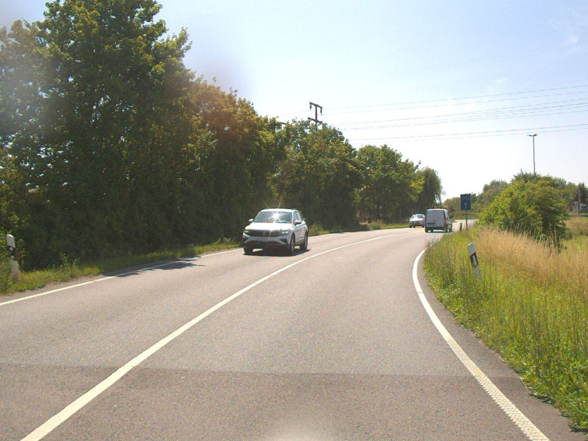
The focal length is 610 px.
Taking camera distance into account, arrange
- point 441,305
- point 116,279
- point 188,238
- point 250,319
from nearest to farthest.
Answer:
point 250,319 → point 441,305 → point 116,279 → point 188,238

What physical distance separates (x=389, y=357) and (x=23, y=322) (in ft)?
17.1

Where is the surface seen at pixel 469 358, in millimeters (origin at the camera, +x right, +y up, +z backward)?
(1949, -1453, -6687)

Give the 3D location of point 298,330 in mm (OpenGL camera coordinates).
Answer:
(62, -1439, -8366)

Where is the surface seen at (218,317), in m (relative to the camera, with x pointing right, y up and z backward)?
(-1.12, -1.38, -9.16)

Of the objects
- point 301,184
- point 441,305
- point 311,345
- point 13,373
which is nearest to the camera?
point 13,373

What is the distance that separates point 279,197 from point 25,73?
79.4ft

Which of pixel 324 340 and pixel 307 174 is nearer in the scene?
pixel 324 340

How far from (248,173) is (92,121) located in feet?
60.0

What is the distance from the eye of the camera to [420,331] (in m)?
8.22

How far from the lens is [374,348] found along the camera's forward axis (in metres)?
7.09

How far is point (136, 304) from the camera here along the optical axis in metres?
10.4

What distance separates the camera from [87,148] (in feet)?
64.6

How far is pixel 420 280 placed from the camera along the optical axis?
48.6ft

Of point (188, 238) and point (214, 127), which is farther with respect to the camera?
point (214, 127)

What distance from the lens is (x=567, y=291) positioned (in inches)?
386

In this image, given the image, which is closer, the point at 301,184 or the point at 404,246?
the point at 404,246

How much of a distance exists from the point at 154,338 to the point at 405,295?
571 cm

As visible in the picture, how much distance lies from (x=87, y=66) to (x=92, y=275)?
7263 millimetres

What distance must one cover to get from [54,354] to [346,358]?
319 cm

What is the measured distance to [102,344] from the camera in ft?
24.4

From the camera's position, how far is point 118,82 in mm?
18785

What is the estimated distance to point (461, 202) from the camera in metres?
35.2
